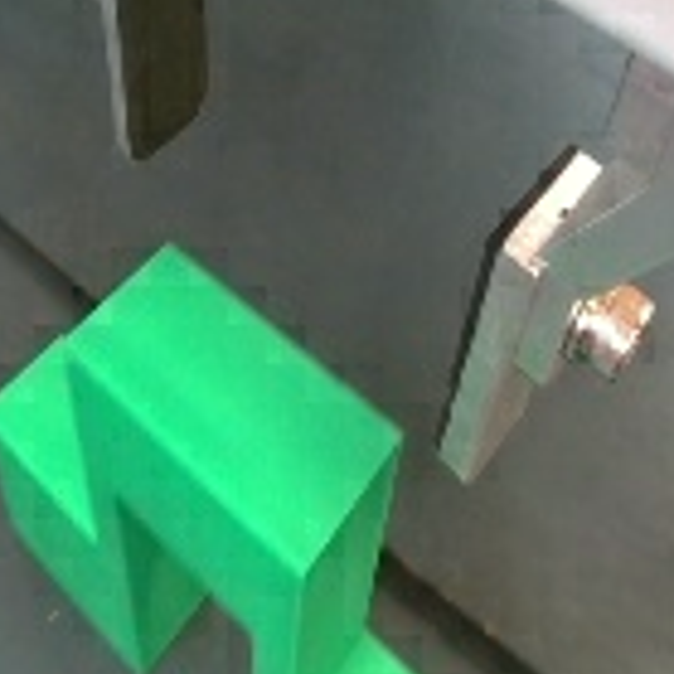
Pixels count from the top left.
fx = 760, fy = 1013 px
Compute the depth of pixel (419,414) in camera coordinates. I need it in centimeters. Digits only. -> 23.5
Which would the camera see as farther away: pixel (472,429) or pixel (400,152)? -> pixel (400,152)
Guess how far pixel (535,210) is from the lens. I need it in centimeters. Digits only. -> 11.7
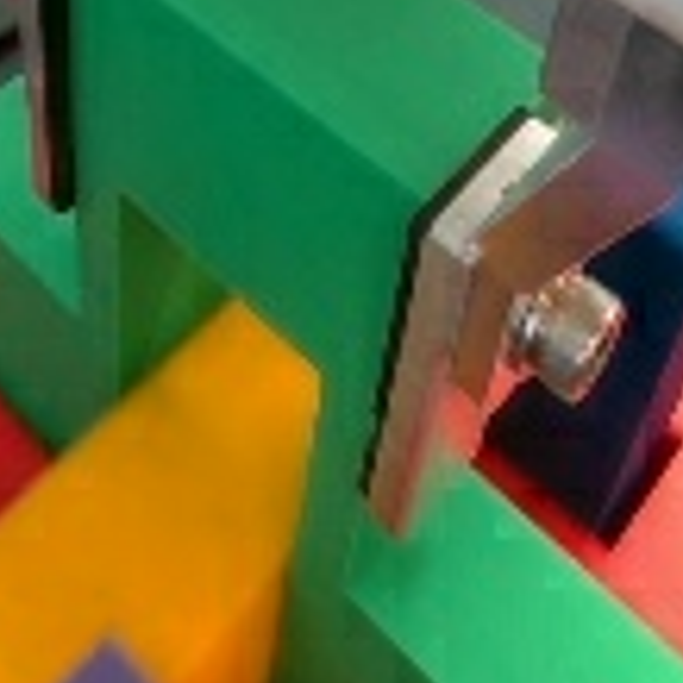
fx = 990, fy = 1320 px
Compute the depth of pixel (147,661) in camera coordinates. I need it in centimeters. Digits only. -> 14.1
Which would the camera see as farther away: pixel (103,391) or pixel (115,159)? -> pixel (103,391)
Guess how far pixel (266,222) is from the lens. I need it in centimeters. Digits only. -> 13.4
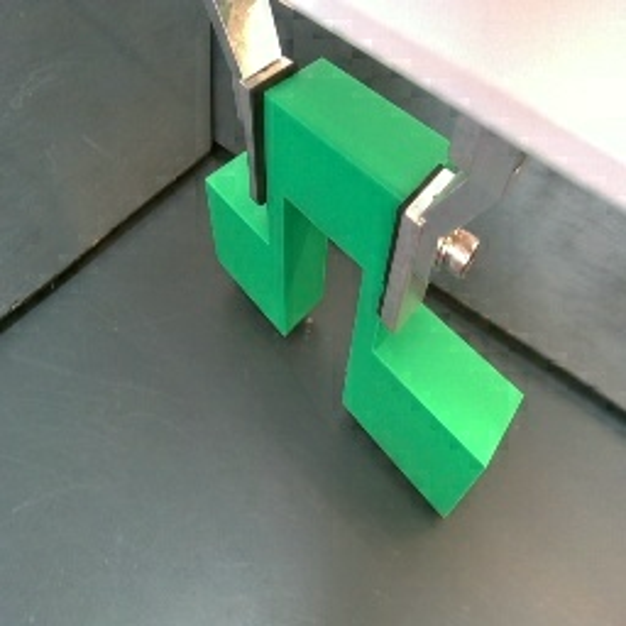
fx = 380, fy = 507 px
Compute the depth of pixel (167,233) in camera coordinates. I need it in centimeters. Digits only. -> 26.7
Which would the camera see as farther away: pixel (20,250) or pixel (534,600)? -> pixel (20,250)
Guess how far pixel (113,536) is from the lens. I need it in centimeters. Digits only. -> 17.0
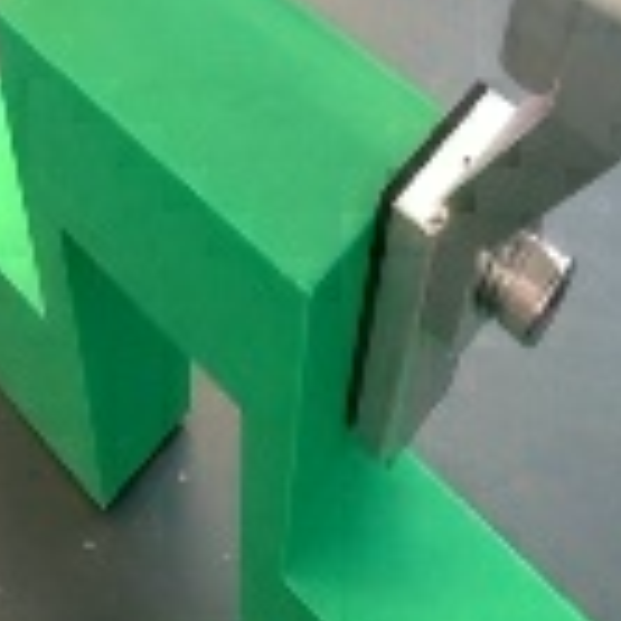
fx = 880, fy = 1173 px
Compute the depth of pixel (618,344) in camera coordinates. I need it in centimeters. Digits only. -> 24.6
Which would the camera see as farther away: pixel (573,75) or pixel (360,271)? -> pixel (360,271)
Guess how far pixel (125,176) is from the lens. I need it in centimeters. Digits only. -> 12.2
